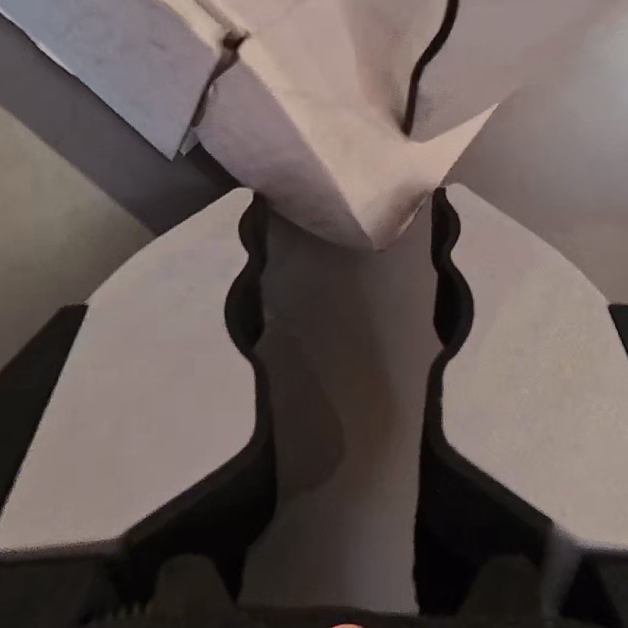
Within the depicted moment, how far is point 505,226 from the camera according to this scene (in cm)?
10.8

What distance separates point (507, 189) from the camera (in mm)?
197

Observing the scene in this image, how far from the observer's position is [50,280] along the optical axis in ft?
0.466

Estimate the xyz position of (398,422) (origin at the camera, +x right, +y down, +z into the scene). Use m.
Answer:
(0.023, 0.027, 0.167)

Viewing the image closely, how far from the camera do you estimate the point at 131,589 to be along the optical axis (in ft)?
0.228

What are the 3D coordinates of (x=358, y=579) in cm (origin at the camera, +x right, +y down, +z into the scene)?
(1.2, 6.2, 15.5)

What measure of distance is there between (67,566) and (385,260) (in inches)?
4.92

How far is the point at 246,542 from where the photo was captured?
8.0 centimetres

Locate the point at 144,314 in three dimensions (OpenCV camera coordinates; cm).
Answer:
(-2.5, -0.1, 9.3)

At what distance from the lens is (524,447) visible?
0.236ft

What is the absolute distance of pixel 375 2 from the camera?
0.124 meters

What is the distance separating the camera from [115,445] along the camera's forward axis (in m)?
0.076

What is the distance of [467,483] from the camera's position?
0.229 ft
